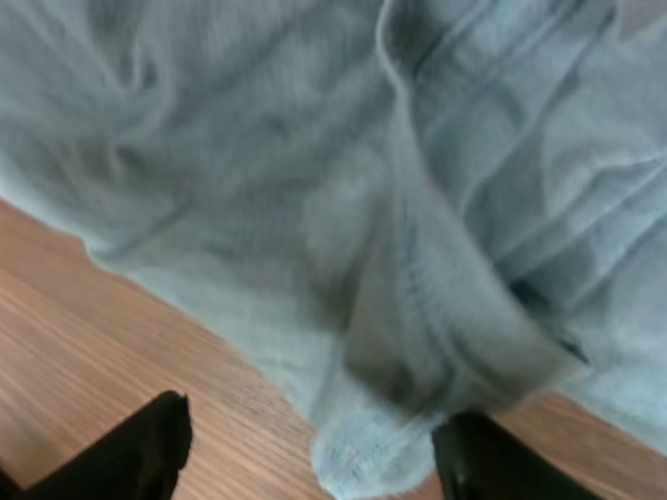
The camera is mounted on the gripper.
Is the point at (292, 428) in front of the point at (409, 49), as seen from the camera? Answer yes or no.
no
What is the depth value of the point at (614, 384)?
10cm
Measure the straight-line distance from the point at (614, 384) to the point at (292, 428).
11cm
